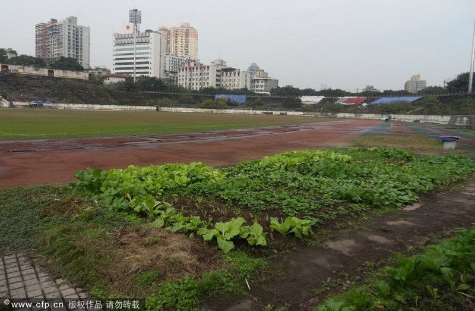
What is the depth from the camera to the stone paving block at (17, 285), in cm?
329.7
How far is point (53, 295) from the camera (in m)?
3.168
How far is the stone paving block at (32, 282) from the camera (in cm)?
335.7
